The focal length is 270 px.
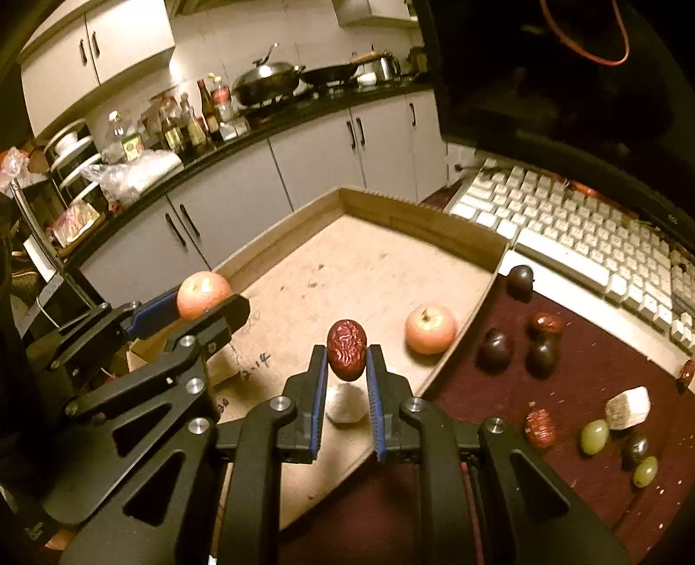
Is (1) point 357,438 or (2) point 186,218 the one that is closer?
(1) point 357,438

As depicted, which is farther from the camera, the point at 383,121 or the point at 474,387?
the point at 383,121

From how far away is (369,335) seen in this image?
19.4 centimetres

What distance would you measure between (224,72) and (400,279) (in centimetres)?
135.1

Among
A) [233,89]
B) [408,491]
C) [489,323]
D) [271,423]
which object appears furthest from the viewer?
[233,89]

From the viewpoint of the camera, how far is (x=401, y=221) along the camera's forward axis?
0.265 m

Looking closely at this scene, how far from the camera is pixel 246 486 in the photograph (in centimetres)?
4.5

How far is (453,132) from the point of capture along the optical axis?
0.305 meters

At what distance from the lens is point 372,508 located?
0.374 ft

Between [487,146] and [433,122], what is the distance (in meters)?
1.245

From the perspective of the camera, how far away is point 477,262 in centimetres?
21.9

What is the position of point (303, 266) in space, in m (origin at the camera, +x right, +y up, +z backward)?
(-0.040, 0.019, -0.261)

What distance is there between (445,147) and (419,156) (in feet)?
0.939

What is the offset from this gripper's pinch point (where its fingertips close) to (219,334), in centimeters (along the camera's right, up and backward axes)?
(-6.0, 1.4, 1.6)

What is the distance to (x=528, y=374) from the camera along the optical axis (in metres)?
0.147

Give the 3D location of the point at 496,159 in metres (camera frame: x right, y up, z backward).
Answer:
(0.195, 0.163, -0.275)

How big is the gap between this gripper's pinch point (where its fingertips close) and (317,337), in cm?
7.5

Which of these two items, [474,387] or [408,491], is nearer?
[408,491]

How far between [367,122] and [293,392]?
1168mm

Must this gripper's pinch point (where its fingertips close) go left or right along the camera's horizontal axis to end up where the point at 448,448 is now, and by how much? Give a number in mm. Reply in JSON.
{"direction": "right", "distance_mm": 25}

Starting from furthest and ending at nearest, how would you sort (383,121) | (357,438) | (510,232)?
(383,121) > (510,232) > (357,438)

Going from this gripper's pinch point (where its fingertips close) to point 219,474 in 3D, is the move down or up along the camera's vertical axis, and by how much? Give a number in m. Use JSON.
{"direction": "down", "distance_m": 0.018}

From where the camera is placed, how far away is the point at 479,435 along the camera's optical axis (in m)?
0.062

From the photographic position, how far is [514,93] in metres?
0.199

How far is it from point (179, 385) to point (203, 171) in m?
0.798

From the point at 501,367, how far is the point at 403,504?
10.9cm

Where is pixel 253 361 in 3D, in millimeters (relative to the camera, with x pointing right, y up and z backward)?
(-71, -59, -195)
